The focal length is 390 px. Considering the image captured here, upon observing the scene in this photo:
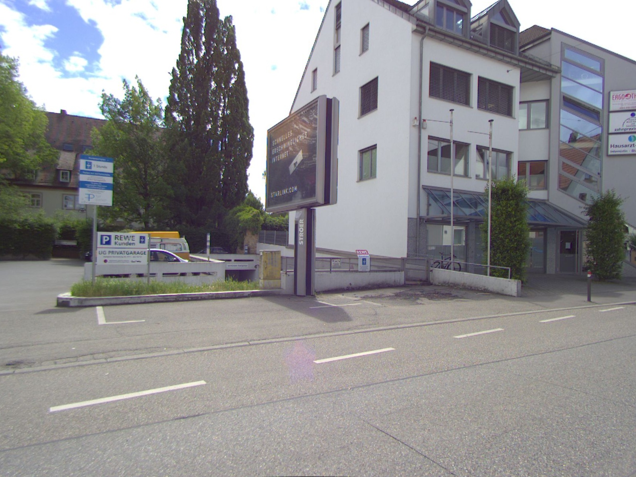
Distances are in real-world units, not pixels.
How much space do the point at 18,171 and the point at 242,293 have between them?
1891 inches

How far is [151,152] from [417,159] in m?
27.6

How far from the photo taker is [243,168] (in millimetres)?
44081

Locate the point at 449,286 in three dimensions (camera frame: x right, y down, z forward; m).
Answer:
(4.47, 1.54, 13.36)

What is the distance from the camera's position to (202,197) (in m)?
46.1

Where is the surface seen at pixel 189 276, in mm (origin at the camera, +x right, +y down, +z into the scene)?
(-5902, 1652, 17894)

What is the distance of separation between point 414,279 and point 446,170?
6.15 meters

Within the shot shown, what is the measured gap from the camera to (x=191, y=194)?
1707 inches

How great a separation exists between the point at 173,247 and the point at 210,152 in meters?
22.6

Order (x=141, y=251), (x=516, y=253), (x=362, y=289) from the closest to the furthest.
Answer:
(x=141, y=251), (x=362, y=289), (x=516, y=253)

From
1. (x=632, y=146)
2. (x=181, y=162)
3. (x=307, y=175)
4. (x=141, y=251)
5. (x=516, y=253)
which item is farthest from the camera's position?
(x=181, y=162)

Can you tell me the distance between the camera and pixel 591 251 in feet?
58.9

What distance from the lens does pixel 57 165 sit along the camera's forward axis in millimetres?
50668

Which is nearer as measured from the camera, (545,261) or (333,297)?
(333,297)

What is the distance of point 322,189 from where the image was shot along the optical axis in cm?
1060

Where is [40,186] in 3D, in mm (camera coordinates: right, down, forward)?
(-35663, -6446, 49669)

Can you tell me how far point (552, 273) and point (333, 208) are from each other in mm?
11460

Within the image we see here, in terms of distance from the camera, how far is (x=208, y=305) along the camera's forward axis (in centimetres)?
906

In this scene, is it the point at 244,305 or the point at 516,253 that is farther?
the point at 516,253

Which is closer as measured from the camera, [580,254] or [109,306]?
[109,306]

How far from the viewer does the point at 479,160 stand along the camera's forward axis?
19439 millimetres

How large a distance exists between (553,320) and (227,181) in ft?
121

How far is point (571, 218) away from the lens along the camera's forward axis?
21.1 metres
